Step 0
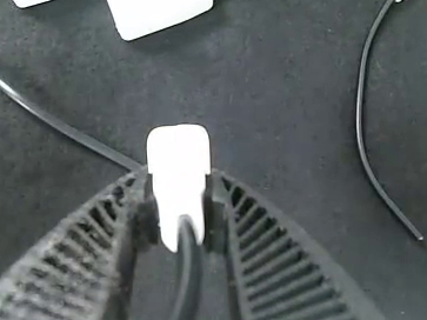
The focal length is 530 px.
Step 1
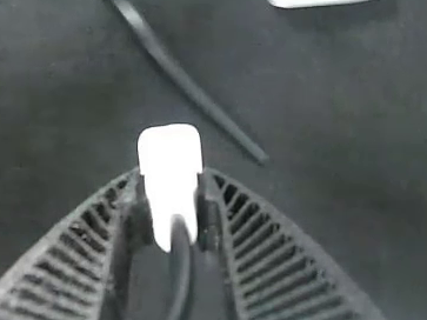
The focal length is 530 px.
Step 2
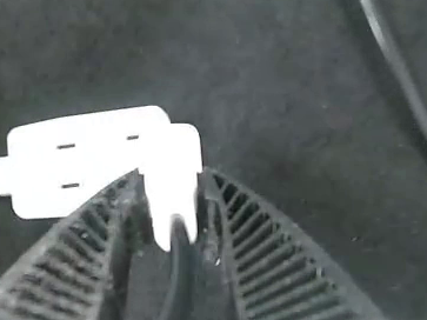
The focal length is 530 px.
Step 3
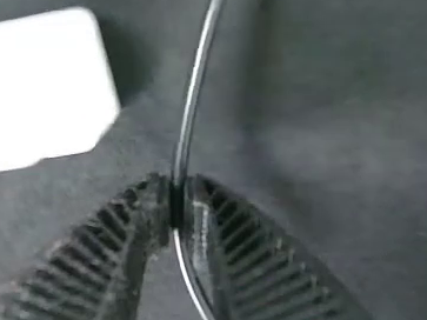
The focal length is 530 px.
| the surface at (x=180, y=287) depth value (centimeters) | 16 |
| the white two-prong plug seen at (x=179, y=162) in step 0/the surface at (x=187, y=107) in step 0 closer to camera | white two-prong plug seen at (x=179, y=162) in step 0 |
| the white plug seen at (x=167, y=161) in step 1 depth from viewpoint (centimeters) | 13 |
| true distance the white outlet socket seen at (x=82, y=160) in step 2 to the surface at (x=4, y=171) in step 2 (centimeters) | 3 |
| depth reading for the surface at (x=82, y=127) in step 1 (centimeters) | 22 |
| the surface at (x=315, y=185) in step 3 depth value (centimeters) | 15 |
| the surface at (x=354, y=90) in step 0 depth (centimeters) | 25 |
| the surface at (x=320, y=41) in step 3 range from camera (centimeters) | 13 |
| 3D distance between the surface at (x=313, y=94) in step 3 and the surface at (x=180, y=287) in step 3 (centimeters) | 7 |
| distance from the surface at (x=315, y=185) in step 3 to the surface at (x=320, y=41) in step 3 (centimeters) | 4 |
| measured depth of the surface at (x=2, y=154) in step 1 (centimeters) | 22 |
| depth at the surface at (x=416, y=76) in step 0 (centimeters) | 25 |
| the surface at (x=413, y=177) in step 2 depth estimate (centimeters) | 18 |
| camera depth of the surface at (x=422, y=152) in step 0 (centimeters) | 25 |
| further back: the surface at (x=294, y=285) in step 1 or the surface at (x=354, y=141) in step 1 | surface at (x=354, y=141) in step 1 |
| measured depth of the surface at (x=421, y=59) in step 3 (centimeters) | 13 |
